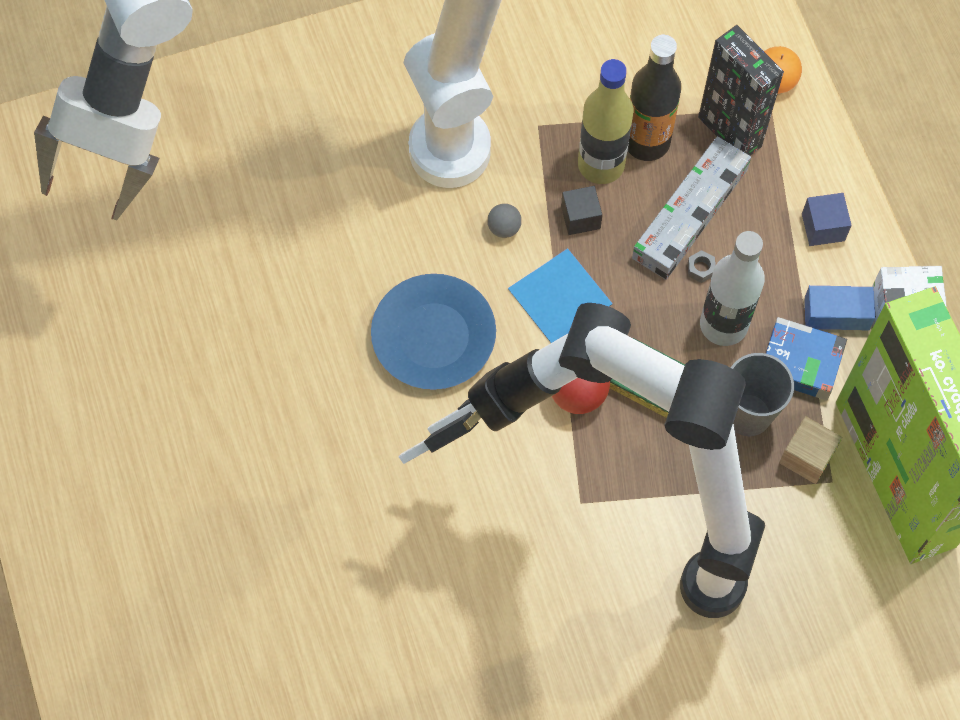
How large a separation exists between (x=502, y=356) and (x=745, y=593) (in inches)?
16.22

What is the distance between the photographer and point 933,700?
7.177ft

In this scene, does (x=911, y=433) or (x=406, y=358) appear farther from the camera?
(x=406, y=358)

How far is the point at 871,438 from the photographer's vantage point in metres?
2.231

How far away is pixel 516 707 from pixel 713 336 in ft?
1.670

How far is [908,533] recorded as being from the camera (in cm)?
221.5

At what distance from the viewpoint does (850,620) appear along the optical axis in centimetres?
222.1

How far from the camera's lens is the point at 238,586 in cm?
223.4

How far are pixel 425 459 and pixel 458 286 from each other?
222mm

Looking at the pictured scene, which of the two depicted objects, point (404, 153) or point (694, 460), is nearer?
point (694, 460)

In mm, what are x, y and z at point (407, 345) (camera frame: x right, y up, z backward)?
(-88, 18, -2342)

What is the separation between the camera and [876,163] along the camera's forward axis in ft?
10.734

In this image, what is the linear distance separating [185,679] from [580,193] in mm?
755

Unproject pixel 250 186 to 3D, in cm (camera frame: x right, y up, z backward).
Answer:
(-28.9, 21.9, -242.5)

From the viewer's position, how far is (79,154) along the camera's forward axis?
244.1 cm

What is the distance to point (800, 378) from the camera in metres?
2.299

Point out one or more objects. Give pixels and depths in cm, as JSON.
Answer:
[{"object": "box", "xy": [807, 356], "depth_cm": 231.0}, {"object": "nut", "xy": [701, 258], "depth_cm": 237.8}]

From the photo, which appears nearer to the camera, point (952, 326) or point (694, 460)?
point (694, 460)
